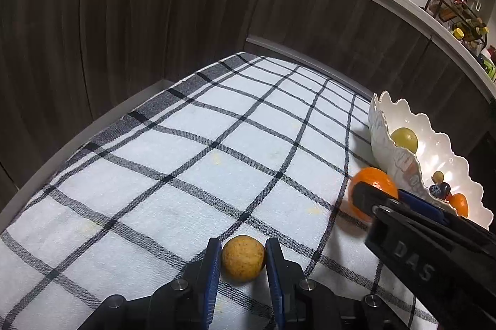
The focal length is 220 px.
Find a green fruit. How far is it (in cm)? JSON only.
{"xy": [404, 137], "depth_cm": 24.0}
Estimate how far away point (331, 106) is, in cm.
30.3
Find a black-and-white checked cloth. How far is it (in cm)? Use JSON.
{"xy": [254, 146], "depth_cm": 19.7}
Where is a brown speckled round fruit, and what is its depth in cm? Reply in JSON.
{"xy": [242, 252], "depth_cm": 10.8}
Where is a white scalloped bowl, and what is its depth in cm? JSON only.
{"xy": [409, 170], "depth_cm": 15.5}
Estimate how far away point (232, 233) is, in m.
0.142
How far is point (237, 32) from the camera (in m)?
0.663
